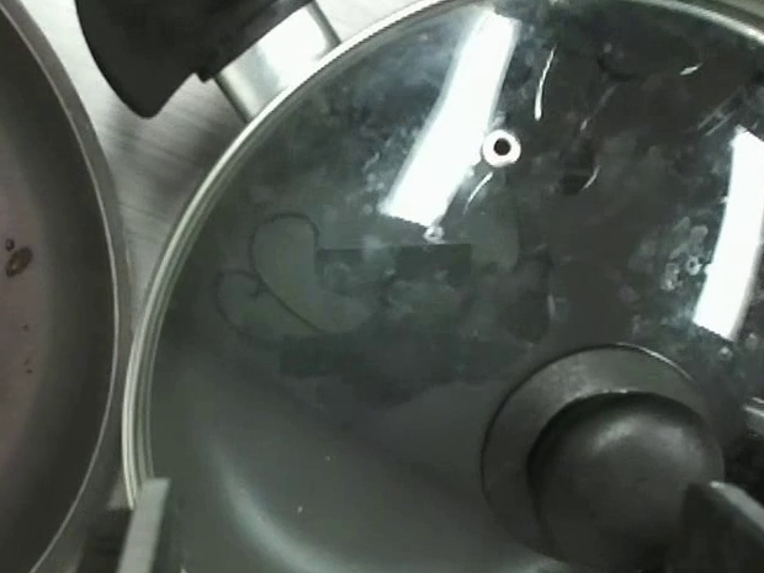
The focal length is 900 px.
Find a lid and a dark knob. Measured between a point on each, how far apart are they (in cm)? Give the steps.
Lid: at (574, 277), depth ~ 23.8 cm
Dark knob: at (629, 446), depth ~ 21.4 cm
Gap in the image plane ~ 4.4 cm
Depth gap = 23.8 - 21.4 = 2.4 cm
Distance = sqrt(gap in the image plane**2 + depth gap**2) = sqrt(4.4**2 + 2.4**2) = 5.0 cm
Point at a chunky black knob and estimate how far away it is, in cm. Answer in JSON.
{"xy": [169, 27], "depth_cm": 23.3}
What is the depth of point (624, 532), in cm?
21.8
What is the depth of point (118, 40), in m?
0.232
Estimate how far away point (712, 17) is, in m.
0.225
